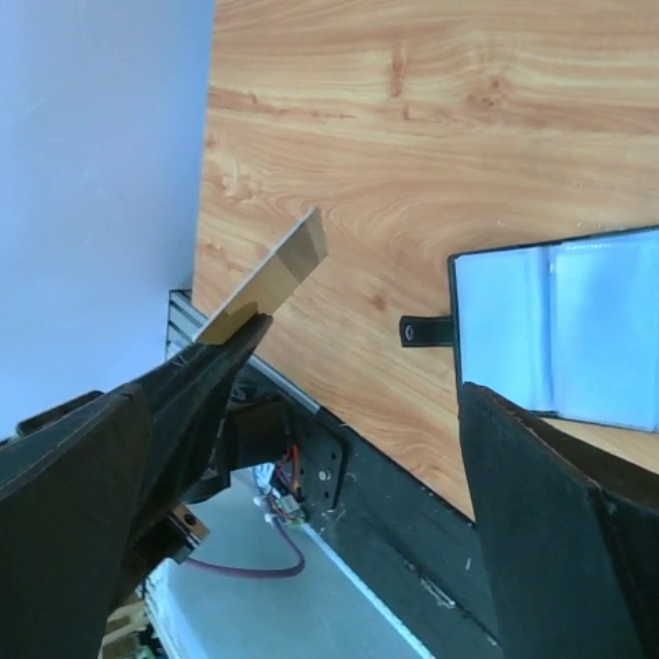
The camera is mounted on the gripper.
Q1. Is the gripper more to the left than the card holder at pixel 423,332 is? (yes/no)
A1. Yes.

